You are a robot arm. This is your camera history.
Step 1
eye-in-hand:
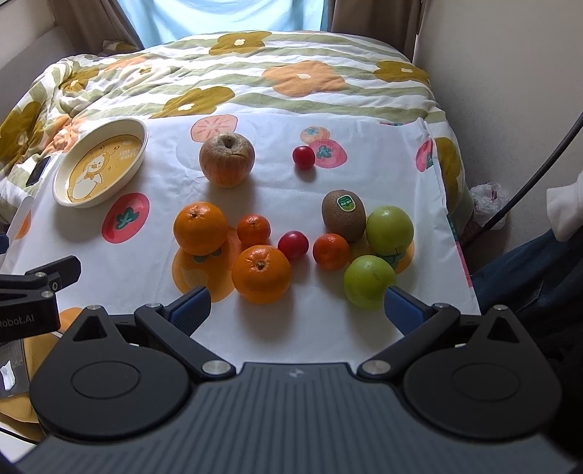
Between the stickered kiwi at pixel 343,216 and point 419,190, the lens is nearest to the stickered kiwi at pixel 343,216.
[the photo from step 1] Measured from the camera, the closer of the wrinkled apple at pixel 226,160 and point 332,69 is the wrinkled apple at pixel 226,160.
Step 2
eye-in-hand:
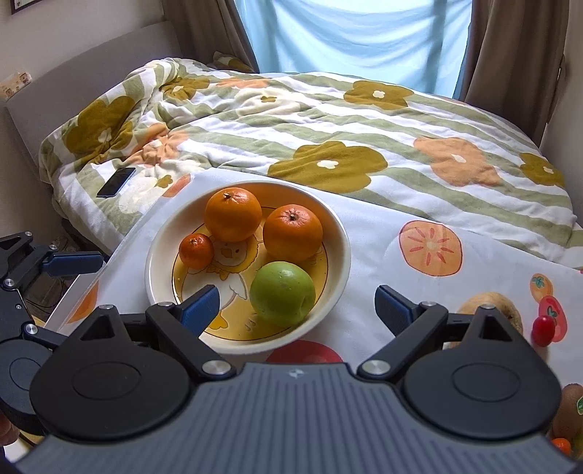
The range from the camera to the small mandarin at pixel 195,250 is 9.9 inches.
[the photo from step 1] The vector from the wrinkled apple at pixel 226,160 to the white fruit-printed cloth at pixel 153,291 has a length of 6.9 inches.
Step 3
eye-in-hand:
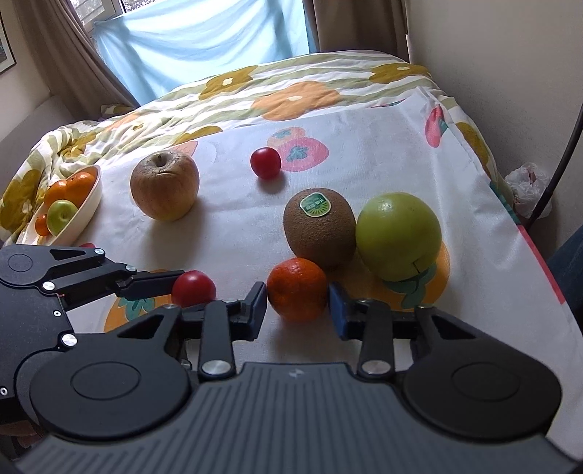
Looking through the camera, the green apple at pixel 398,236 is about 5.7 inches away.
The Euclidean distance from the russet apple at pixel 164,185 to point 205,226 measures 2.1 inches.
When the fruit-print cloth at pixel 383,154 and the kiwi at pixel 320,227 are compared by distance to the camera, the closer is the kiwi.
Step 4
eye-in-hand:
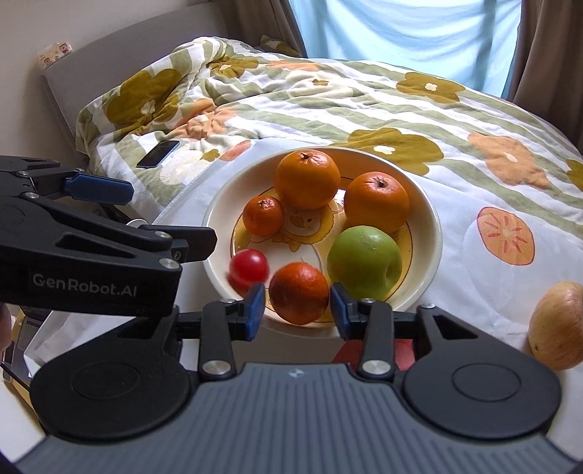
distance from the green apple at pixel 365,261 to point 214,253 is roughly 4.5 inches
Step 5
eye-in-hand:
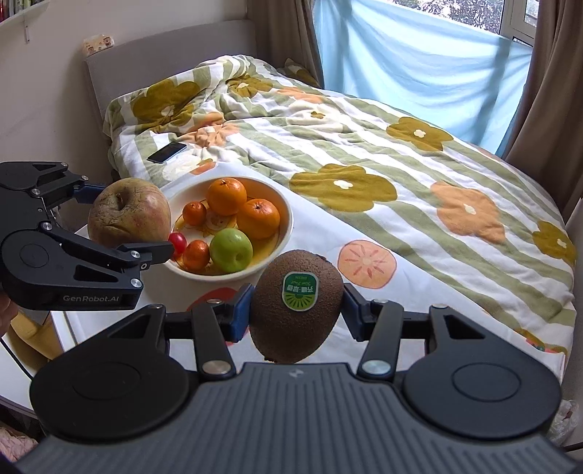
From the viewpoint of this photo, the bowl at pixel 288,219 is 14.4 inches away.
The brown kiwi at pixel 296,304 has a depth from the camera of 4.6 inches.
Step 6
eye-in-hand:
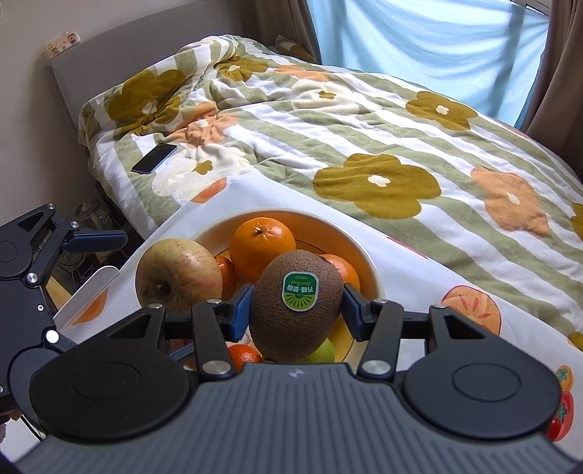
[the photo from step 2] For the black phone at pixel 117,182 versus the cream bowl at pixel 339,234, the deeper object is the black phone.
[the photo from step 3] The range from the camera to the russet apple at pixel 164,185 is 8.6 inches.
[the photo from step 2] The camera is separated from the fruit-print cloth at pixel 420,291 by 9.7 inches.
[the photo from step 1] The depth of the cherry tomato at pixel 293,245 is 11.2 inches.
